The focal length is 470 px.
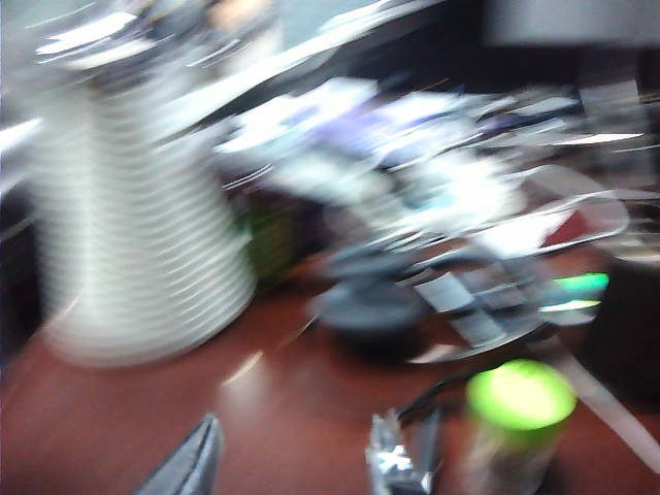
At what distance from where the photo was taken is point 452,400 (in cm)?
38.6

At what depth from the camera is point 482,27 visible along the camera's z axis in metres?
0.911

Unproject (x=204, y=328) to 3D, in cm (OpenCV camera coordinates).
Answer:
(-12.4, 7.8, 44.5)

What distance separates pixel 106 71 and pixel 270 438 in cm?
30.3

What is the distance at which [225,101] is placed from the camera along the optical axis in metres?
0.455

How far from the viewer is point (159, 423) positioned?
0.360 meters

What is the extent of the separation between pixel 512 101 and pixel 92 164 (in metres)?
0.837

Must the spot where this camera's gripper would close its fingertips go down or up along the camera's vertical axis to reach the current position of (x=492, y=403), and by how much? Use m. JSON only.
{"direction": "down", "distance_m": 0.061}

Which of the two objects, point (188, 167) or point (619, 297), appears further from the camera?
point (188, 167)

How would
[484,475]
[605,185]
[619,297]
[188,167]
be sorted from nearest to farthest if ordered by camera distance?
[484,475] → [619,297] → [188,167] → [605,185]

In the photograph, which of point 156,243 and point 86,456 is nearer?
point 86,456

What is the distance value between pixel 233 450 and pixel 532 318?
0.275 metres

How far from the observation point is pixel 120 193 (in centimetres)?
38.2

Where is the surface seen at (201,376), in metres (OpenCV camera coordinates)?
(-0.115, 0.112, 0.402)

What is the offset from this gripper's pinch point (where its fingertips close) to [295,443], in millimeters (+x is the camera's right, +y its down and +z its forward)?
(-21, 109, 252)

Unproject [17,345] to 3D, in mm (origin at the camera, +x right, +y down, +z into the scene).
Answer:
(-292, 92, 430)

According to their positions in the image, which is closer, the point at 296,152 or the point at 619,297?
the point at 619,297

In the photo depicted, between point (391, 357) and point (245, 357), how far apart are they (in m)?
0.132

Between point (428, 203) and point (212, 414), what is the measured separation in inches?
16.27

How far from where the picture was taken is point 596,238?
24.21 inches

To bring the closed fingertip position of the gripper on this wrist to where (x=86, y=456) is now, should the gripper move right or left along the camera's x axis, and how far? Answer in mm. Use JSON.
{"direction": "left", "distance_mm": 168}

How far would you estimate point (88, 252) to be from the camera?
0.408 metres

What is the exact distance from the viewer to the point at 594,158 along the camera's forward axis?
839 mm

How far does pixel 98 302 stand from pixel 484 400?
33.2cm

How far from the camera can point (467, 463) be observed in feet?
1.107

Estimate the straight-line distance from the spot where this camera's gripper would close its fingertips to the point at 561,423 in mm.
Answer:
244

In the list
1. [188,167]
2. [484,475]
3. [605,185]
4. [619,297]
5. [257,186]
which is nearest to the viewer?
[484,475]
